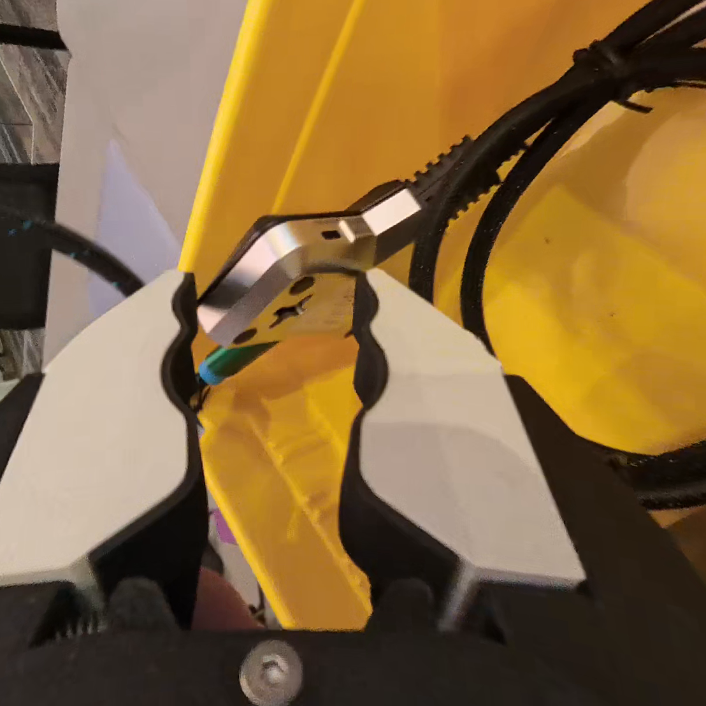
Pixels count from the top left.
**How far away does the silver switch near (283, 287) sit from the point where this was shot?**
12.3 centimetres

**How far away does the spot at (178, 137) sit from the point where this was shot?**
33.3 centimetres

**How far away does the spot at (7, 315) sit from the point where this was shot?**
102.4 centimetres

